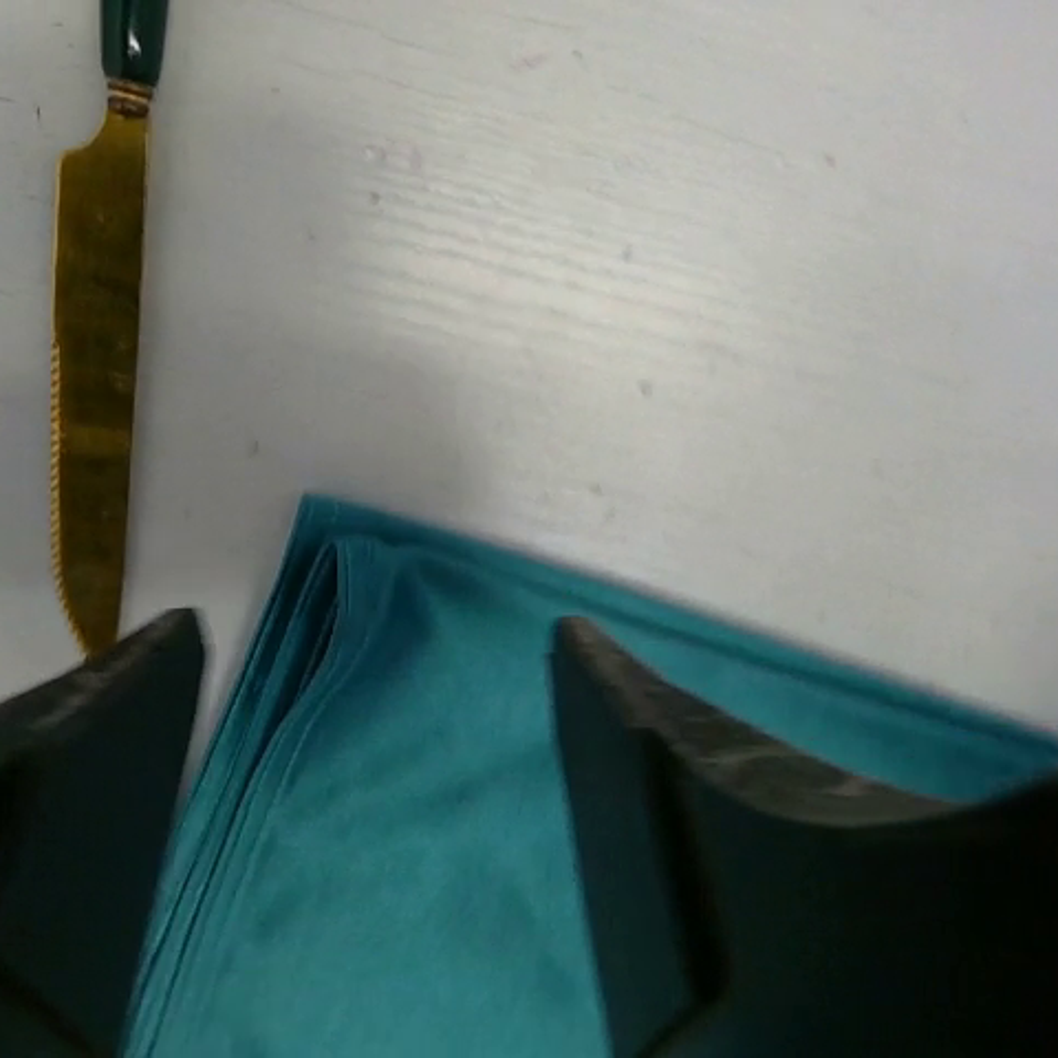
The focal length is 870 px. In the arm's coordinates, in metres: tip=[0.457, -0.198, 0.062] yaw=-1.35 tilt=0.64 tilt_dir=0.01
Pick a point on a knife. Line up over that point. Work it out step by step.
Knife: at (100, 175)
Spot straight below the gripper: (355, 573)
Gap right in the image ~ -0.045 m
Gap up in the image ~ 0.078 m
Image right, in the arm's axes = (cos(yaw), sin(yaw)) = (cos(-1.35), sin(-1.35)) = (0.219, -0.976)
Image up, in the arm's axes = (-sin(yaw), cos(yaw)) = (0.976, 0.219)
Move = gap right * image right + gap up * image up = -0.045 * (0.219, -0.976) + 0.078 * (0.976, 0.219) = (0.066, 0.061) m
New position = tip + move = (0.457, -0.198) + (0.066, 0.061) = (0.523, -0.137) m
Distance to move = sqrt(0.066**2 + 0.061**2) = 0.090 m
Lined up already (within 0.02 m)? 0.090 >= 0.02, so no
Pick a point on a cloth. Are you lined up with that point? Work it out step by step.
Cloth: at (369, 898)
Spot straight below the gripper: (355, 573)
Gap right in the image ~ 0.003 m
Gap up in the image ~ -0.085 m
Image right, in the arm's axes = (cos(yaw), sin(yaw)) = (cos(-1.35), sin(-1.35)) = (0.219, -0.976)
Image up, in the arm's axes = (-sin(yaw), cos(yaw)) = (0.976, 0.219)
Move = gap right * image right + gap up * image up = 0.003 * (0.219, -0.976) + (-0.085) * (0.976, 0.219) = (-0.082, -0.022) m
New position = tip + move = (0.457, -0.198) + (-0.082, -0.022) = (0.375, -0.220) m
Distance to move = sqrt((-0.082)**2 + (-0.022)**2) = 0.085 m
Lined up (within 0.02 m)? 0.085 >= 0.02, so no
